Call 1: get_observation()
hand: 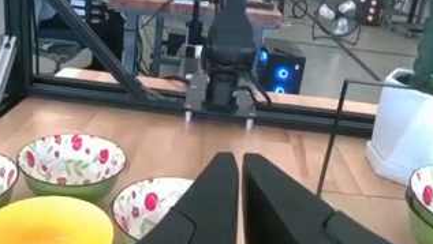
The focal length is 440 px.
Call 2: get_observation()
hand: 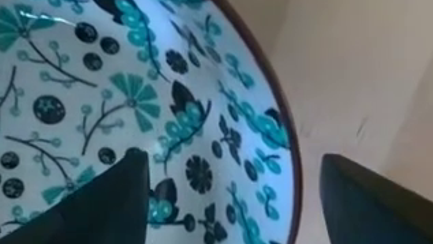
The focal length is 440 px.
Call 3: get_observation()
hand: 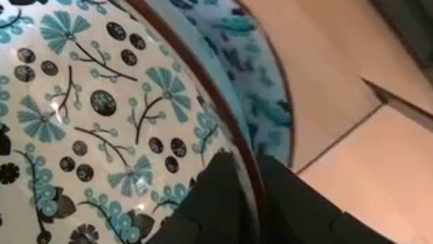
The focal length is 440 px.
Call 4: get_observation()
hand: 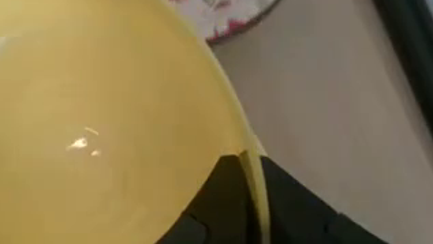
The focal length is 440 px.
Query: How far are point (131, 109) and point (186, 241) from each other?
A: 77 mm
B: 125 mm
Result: A
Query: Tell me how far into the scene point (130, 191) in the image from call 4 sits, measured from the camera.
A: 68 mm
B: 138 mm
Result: B
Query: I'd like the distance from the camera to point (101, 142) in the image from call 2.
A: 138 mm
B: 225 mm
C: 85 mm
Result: A
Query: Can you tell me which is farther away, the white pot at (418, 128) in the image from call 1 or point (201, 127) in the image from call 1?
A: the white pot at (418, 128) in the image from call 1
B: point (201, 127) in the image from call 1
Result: B
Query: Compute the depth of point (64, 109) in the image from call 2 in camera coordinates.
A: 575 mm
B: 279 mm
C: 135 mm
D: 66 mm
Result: C
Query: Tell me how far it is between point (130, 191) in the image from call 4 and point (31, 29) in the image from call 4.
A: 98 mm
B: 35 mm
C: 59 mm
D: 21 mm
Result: C
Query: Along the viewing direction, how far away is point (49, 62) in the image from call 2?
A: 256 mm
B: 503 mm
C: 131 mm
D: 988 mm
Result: C
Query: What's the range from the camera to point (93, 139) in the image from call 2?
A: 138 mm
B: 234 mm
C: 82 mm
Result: A
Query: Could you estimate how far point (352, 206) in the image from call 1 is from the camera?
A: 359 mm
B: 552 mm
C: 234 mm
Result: B
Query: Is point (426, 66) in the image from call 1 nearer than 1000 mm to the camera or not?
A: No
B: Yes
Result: B
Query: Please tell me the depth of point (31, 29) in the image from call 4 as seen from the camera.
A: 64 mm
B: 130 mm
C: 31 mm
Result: B
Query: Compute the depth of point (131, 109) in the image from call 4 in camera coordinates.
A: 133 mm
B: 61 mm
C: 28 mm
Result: A
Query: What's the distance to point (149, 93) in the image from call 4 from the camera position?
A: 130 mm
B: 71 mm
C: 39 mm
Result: A
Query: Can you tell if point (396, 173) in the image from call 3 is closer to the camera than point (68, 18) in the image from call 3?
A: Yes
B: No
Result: B
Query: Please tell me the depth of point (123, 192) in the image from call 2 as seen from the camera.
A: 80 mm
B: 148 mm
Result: A
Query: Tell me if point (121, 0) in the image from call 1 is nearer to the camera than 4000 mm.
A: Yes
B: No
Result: A
